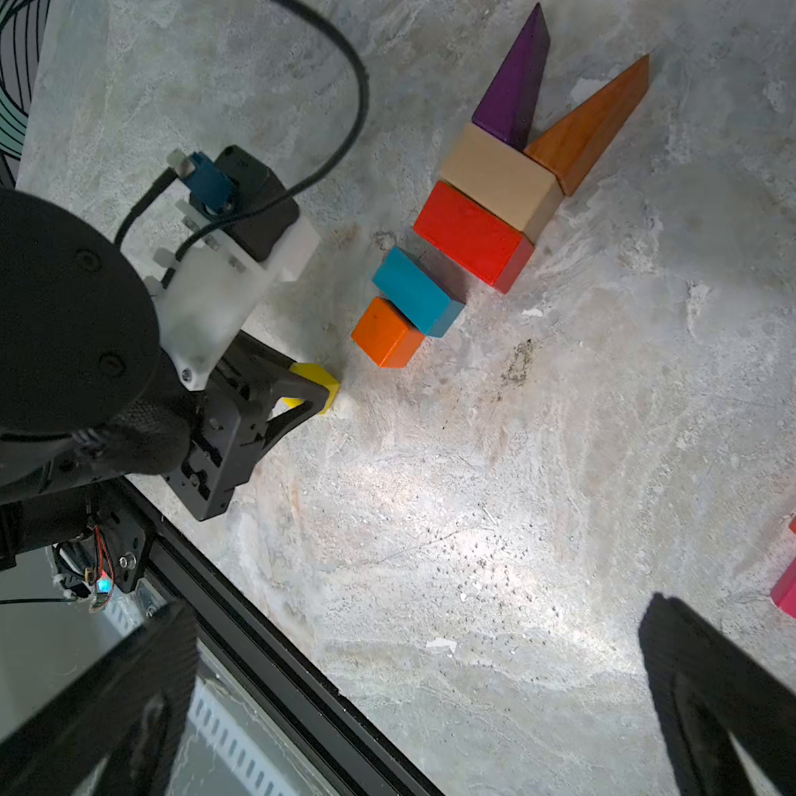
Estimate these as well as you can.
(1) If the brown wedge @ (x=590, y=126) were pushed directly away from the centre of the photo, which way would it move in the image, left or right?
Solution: right
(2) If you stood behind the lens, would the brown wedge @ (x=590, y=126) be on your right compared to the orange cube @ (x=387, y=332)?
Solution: yes
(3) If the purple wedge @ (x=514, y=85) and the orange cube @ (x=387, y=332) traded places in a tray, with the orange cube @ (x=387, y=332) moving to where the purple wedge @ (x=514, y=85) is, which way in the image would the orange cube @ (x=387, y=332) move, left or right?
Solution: right
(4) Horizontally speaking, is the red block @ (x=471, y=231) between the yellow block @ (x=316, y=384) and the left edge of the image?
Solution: no
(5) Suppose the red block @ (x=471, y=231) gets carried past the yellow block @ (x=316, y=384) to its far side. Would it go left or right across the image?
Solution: left
